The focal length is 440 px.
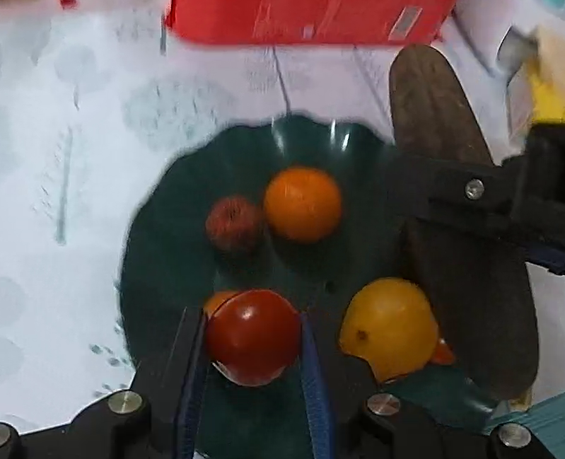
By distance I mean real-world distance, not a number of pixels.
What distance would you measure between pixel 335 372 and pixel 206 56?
12.75 inches

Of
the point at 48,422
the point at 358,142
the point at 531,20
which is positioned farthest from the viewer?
the point at 531,20

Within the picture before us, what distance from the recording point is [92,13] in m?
0.36

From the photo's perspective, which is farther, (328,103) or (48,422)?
(328,103)

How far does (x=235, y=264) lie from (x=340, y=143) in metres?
0.12

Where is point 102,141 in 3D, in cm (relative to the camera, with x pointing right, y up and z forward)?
(-12.6, 6.1, 28.2)

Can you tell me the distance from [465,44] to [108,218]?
1.457ft

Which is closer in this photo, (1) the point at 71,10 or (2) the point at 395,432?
(2) the point at 395,432

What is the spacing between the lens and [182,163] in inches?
9.94

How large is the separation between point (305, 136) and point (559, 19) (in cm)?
30.7

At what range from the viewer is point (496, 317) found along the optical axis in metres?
0.11

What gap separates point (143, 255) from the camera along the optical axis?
223 millimetres

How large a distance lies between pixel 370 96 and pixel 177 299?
0.25 metres

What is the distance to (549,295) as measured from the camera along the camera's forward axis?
29.5 centimetres

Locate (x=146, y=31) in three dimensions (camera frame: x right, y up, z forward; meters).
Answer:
(-0.122, 0.181, 0.354)

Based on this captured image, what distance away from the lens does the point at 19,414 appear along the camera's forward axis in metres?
0.18

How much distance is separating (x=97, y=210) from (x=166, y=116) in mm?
93

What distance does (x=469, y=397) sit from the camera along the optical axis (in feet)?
0.74

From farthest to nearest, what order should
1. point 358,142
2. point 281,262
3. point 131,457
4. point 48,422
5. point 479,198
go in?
point 358,142 > point 281,262 > point 48,422 > point 479,198 > point 131,457

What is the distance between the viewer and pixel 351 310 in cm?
21.7

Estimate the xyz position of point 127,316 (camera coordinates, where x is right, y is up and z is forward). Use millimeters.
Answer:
(-75, -43, 202)

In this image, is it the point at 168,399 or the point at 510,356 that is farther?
the point at 510,356

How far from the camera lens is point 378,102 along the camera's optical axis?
36.2cm
